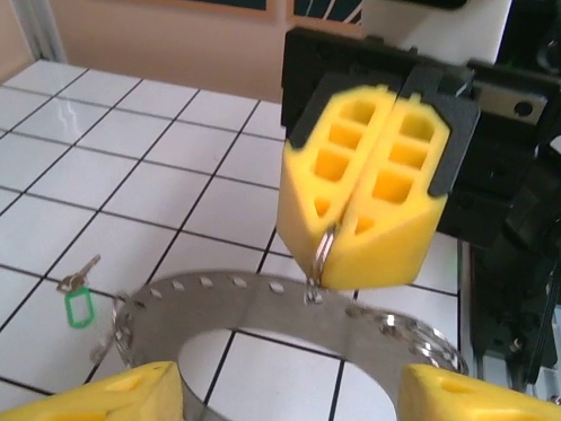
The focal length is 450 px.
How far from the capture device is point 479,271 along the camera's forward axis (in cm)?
44.5

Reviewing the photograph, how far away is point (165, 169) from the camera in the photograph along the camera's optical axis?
565 mm

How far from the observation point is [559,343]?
40.4 centimetres

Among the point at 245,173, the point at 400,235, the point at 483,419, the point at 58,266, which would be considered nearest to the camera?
the point at 483,419

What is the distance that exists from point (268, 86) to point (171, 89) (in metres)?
0.158

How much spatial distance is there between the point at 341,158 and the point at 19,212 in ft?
1.580

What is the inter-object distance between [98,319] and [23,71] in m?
0.531

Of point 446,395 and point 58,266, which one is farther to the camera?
point 58,266

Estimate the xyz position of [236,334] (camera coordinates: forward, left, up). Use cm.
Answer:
(40.0, 4.0, -11.2)

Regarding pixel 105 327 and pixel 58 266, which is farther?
pixel 58 266

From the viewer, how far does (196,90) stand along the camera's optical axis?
2.327ft

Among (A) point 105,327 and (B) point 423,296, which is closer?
(A) point 105,327

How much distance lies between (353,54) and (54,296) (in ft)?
1.246

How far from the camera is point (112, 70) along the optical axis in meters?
0.815

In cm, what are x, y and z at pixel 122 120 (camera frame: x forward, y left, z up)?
(64.3, 22.6, 12.9)

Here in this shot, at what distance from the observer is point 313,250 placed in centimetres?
12.1

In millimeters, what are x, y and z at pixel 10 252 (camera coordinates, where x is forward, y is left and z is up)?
(459, 279, -43)

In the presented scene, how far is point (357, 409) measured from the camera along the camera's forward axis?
13.93 inches

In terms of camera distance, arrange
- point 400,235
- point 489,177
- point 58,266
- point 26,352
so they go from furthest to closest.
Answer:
point 58,266 → point 26,352 → point 489,177 → point 400,235

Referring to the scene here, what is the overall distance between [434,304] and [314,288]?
341 millimetres

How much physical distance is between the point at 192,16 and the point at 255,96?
15.8 centimetres

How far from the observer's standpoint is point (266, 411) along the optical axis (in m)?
0.351

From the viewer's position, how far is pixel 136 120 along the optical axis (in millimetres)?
644
